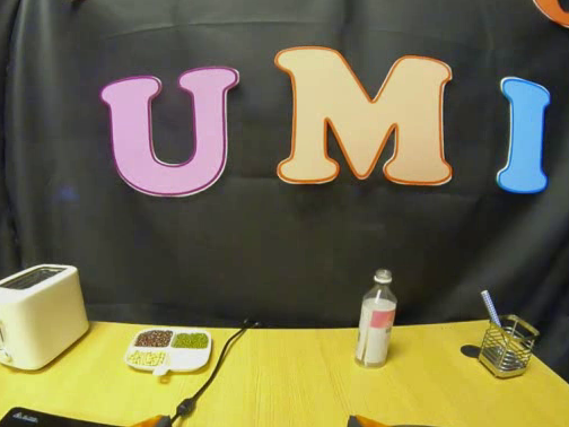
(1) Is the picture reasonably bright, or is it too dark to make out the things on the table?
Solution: Reasonably bright
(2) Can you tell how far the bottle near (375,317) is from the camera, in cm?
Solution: roughly 55.3 cm
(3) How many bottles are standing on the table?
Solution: There is one bottle on the table.
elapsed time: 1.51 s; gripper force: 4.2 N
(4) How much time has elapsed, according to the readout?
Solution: 1.51 s
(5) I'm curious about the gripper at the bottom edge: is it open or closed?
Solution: It looks open
